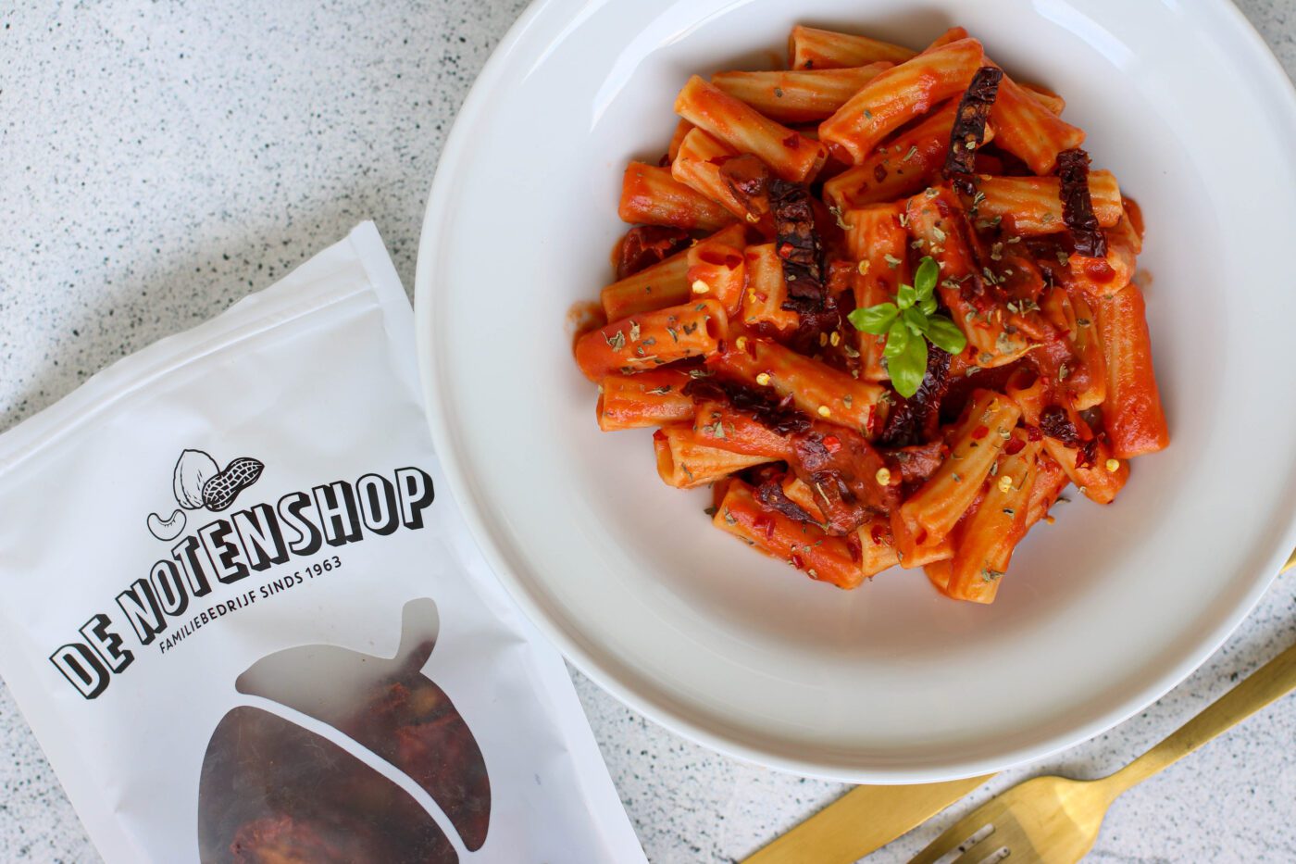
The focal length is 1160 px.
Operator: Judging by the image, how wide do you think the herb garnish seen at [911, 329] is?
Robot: 4 centimetres or so.
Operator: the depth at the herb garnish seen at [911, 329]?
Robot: Its depth is about 38 centimetres.
